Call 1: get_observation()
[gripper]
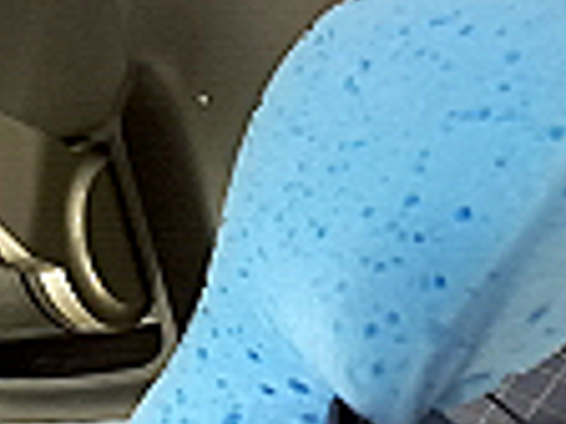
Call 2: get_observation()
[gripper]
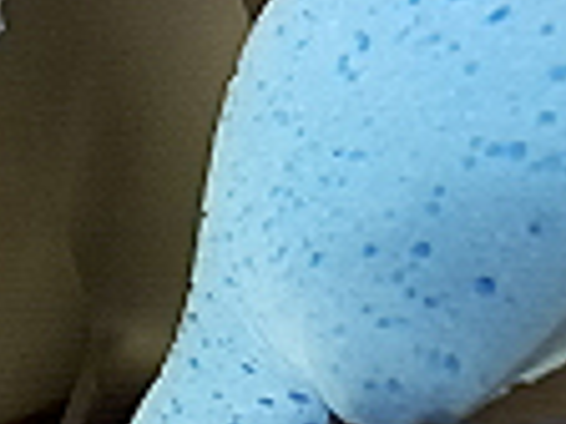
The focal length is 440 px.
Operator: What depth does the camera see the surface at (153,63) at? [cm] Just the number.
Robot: 20.3
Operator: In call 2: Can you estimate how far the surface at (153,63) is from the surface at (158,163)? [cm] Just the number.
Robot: 4.6
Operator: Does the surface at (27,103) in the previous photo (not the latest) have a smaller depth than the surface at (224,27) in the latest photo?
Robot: No
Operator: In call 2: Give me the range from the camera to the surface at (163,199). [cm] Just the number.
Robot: 20.1
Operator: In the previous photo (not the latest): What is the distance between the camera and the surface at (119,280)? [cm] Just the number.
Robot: 28.2
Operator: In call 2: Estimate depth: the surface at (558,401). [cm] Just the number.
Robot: 15.4
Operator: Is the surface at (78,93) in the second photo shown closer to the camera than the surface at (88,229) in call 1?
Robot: Yes
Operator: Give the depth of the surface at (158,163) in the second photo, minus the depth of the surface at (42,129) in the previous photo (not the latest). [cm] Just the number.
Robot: -16.9
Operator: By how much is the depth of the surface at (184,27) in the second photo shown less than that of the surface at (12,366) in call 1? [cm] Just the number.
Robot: 16.7
